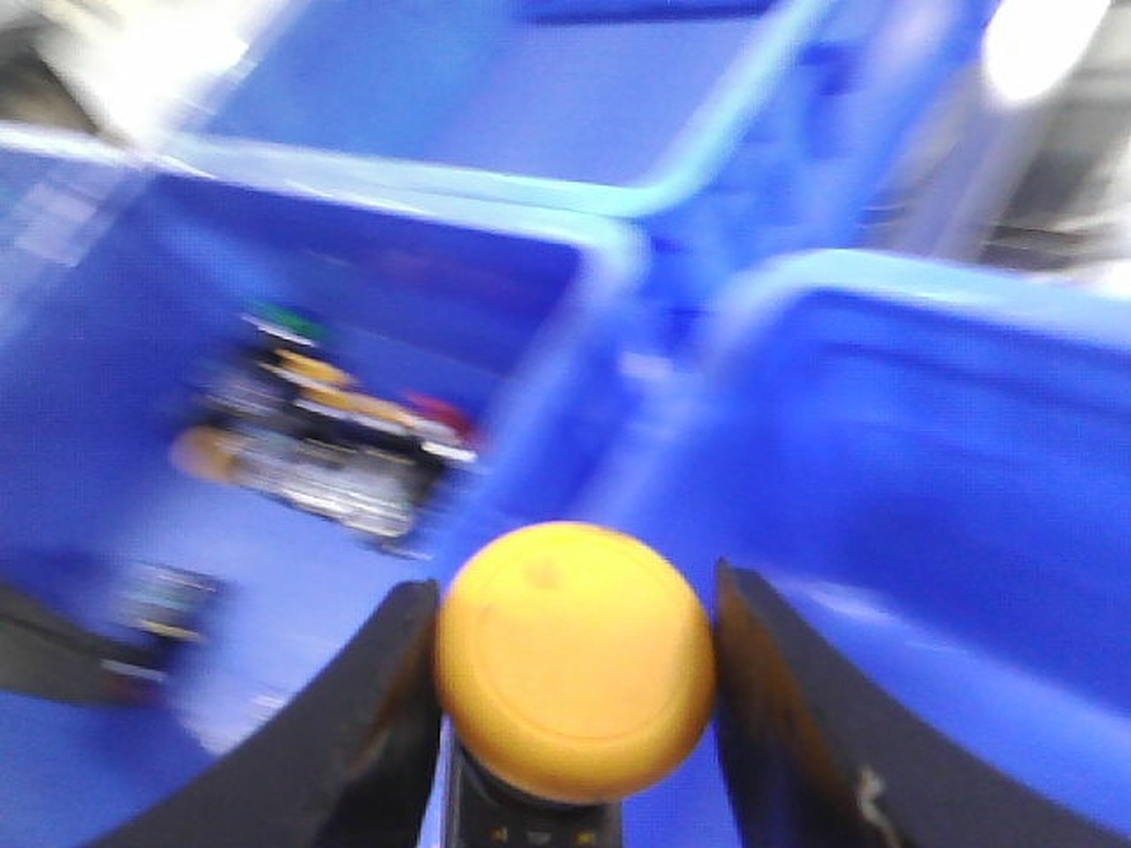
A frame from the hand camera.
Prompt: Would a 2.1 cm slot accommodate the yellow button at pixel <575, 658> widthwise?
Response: no

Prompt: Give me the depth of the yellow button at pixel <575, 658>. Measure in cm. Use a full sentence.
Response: Looking through the camera, the yellow button at pixel <575, 658> is about 9.9 cm away.

